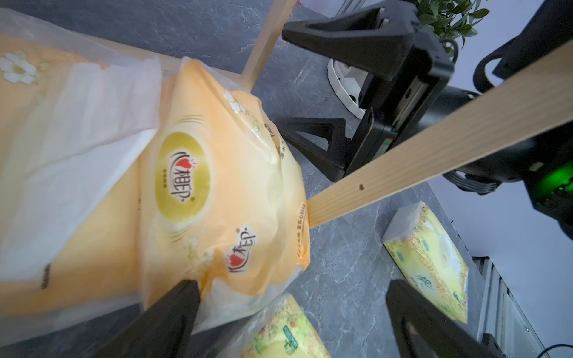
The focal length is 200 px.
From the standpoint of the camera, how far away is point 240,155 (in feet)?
0.367

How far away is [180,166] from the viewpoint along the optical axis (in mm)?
99

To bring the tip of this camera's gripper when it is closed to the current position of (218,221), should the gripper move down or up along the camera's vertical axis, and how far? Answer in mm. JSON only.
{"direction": "up", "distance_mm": 30}

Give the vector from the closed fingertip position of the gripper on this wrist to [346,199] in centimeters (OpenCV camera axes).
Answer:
(3.4, -3.7, 2.6)

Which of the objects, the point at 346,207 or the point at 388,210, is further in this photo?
the point at 388,210

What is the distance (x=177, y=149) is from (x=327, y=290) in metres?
0.191

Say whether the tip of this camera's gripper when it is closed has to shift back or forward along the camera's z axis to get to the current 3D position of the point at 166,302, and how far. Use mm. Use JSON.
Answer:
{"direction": "back", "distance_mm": 17}

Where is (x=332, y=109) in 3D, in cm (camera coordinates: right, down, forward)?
(7.8, -11.2, 36.0)

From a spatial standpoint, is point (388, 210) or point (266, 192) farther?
point (388, 210)

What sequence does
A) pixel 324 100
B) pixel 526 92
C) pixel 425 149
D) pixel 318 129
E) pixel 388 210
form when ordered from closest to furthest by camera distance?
pixel 526 92 → pixel 425 149 → pixel 318 129 → pixel 388 210 → pixel 324 100

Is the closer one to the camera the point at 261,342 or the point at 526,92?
the point at 526,92

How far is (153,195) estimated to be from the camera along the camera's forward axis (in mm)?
99

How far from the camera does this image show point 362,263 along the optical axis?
0.828ft

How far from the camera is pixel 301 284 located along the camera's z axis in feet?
0.645

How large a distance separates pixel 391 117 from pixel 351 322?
0.195 meters

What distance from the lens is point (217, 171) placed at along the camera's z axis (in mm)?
102

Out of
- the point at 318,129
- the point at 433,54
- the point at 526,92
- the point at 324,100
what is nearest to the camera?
the point at 526,92

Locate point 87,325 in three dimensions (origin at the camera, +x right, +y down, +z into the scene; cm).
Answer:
(-11.7, 8.1, 11.6)

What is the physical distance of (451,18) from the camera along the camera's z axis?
30.2cm

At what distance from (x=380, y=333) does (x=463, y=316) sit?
0.127 m

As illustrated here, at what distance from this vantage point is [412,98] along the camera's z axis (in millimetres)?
123

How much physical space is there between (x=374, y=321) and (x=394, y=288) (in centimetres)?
17.9

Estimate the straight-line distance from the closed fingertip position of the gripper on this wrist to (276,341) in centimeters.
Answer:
6.0

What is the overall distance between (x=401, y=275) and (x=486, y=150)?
26.9 centimetres

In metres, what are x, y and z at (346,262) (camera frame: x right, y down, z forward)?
(0.068, 0.095, 0.239)

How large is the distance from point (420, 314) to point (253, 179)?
90 millimetres

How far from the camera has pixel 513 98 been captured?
65 millimetres
